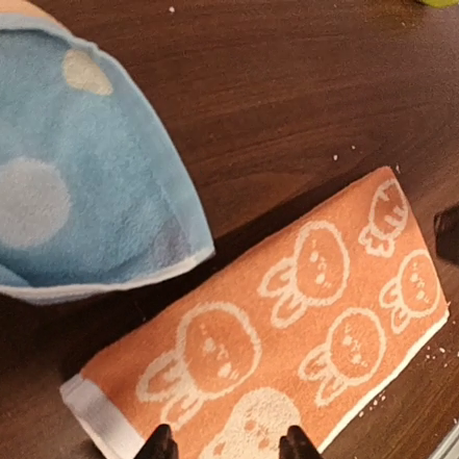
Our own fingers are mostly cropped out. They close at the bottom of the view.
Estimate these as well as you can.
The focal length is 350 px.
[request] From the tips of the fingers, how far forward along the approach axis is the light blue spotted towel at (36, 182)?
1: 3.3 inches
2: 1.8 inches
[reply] 1
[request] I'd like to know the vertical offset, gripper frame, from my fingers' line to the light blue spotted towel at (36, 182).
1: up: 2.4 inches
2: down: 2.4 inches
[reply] 1
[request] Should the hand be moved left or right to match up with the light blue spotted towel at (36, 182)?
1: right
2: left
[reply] 2
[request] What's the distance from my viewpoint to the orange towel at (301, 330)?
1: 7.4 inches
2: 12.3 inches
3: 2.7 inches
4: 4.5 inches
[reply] 1
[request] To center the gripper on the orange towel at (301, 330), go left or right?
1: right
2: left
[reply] 1
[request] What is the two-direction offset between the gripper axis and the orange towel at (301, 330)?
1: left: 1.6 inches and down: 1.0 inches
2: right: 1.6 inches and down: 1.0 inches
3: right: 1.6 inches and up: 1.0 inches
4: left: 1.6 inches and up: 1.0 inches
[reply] 2
